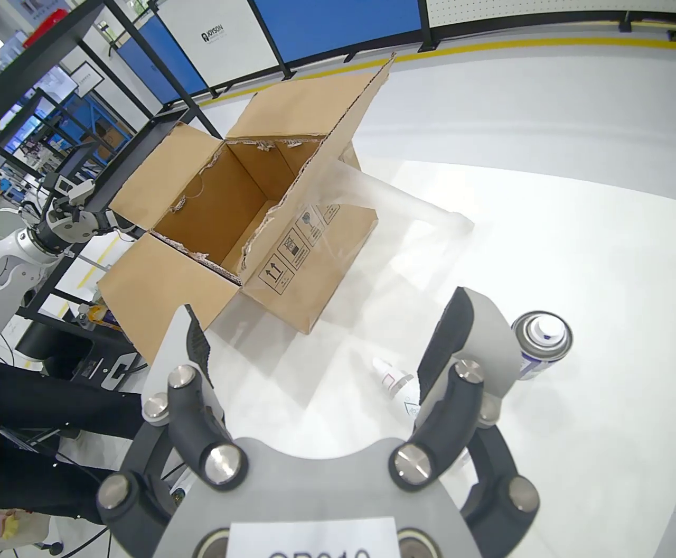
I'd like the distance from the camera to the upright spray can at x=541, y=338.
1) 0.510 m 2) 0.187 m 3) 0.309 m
2
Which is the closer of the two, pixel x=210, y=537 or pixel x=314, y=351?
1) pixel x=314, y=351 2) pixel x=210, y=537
2
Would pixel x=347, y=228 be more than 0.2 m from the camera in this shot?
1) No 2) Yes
2
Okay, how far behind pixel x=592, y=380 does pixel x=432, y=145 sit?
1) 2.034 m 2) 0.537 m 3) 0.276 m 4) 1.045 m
4
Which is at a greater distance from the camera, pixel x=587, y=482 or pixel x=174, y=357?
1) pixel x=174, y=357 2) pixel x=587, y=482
2
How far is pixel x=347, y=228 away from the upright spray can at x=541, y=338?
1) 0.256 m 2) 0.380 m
1
